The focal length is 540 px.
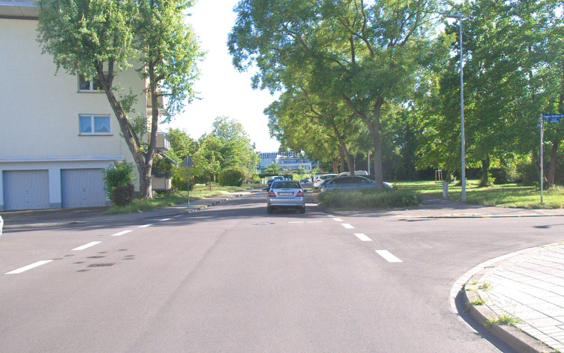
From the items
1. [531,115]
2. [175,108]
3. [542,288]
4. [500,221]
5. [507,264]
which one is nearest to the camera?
[542,288]

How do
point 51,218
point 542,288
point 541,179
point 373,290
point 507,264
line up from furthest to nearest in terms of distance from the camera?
point 541,179, point 51,218, point 507,264, point 373,290, point 542,288

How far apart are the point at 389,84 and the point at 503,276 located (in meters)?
18.2

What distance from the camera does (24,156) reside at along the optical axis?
116ft

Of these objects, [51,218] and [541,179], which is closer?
[51,218]

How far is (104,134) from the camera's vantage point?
1453 inches

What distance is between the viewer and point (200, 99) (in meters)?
35.8

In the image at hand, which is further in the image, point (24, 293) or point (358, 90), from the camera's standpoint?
point (358, 90)

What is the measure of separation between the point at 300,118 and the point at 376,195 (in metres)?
18.7

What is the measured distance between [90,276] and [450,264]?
20.2 ft

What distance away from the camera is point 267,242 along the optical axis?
1285cm

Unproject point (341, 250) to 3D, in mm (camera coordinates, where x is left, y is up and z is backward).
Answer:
(-1251, -1476, -11169)

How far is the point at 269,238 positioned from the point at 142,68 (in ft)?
88.0

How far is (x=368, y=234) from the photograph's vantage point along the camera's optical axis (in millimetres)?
14074

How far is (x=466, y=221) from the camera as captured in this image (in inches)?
663

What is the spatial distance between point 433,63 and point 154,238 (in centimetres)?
2257

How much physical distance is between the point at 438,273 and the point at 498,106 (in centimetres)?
2474

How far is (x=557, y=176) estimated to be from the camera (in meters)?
37.6

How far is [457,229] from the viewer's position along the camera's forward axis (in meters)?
14.4

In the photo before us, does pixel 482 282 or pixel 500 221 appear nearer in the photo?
pixel 482 282

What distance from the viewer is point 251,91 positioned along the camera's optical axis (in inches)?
1116

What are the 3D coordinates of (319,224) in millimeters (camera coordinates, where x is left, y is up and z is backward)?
(-1221, -1477, -17275)

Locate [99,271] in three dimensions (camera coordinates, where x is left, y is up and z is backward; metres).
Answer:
(3.20, -1.59, -9.46)
